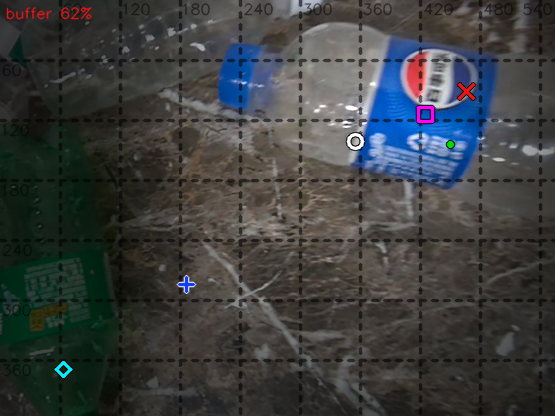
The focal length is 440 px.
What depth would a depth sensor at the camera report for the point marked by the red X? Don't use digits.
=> seven inches
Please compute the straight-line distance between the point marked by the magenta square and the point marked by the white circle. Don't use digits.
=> one inch
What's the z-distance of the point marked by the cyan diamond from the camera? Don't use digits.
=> seven inches
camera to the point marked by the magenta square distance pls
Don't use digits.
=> eight inches
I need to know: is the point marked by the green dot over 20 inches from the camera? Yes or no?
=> no
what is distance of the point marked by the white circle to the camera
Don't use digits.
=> eight inches
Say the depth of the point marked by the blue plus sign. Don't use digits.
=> nine inches
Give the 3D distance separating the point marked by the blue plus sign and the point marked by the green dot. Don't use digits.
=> six inches
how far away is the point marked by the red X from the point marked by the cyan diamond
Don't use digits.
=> eight inches
